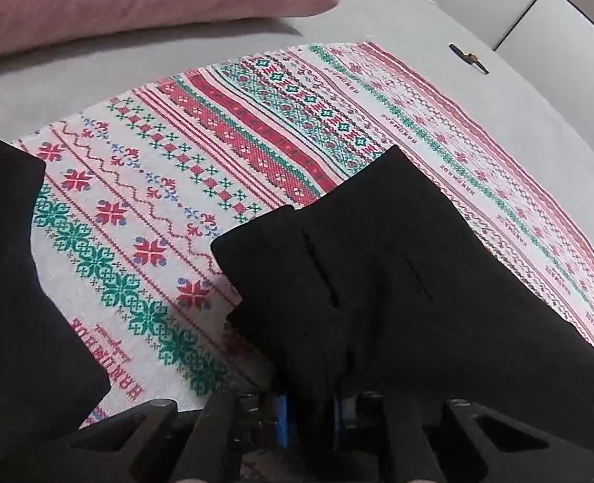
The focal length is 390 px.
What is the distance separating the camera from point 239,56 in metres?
0.30

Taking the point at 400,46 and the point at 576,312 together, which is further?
the point at 400,46

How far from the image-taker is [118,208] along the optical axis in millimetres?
169

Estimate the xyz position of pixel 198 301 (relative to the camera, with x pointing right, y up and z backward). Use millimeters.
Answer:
(-42, -25, -160)

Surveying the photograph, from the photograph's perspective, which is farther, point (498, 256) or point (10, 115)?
point (498, 256)

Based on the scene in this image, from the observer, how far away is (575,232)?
424 millimetres

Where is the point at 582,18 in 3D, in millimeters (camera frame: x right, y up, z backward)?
(1390, 1164, -1279)

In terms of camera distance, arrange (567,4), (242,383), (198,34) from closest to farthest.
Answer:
1. (242,383)
2. (198,34)
3. (567,4)

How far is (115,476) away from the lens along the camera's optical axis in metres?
0.05

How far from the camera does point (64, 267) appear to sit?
141 millimetres

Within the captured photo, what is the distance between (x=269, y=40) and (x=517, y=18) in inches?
75.38

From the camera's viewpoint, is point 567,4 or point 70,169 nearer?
point 70,169

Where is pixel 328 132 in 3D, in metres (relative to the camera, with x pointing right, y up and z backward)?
(0.023, 0.084, -0.284)

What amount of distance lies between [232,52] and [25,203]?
224 millimetres

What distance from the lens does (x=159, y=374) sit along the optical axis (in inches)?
5.31

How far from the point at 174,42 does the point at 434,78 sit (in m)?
0.38

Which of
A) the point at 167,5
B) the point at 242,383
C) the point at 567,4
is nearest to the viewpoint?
the point at 242,383

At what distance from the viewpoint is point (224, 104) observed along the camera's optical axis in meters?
0.25

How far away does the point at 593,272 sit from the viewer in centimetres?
38.9

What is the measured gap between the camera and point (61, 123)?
18.3cm

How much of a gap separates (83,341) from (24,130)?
0.436 ft

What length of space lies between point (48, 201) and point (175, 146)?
0.08 meters

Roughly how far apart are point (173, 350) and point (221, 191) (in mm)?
93
